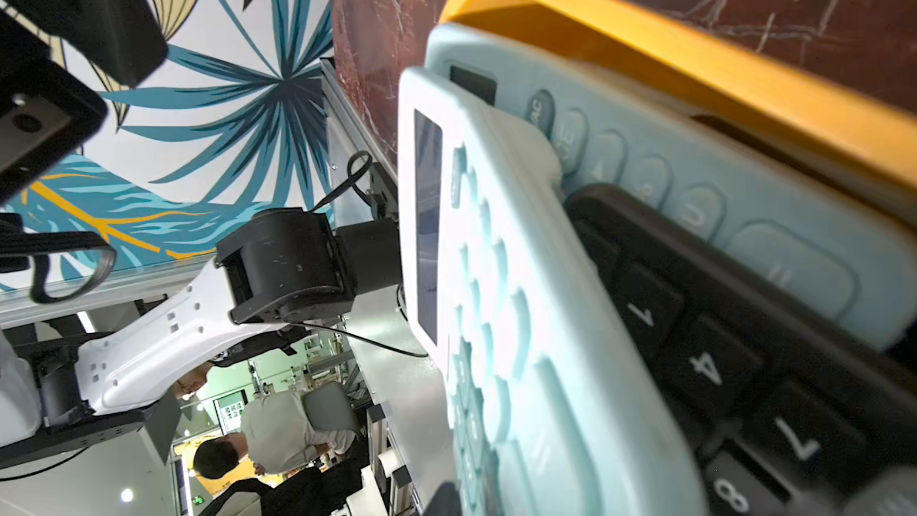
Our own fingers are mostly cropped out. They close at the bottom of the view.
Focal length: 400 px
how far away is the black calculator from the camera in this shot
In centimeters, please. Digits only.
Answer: 6.2
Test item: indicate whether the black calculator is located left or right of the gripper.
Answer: right
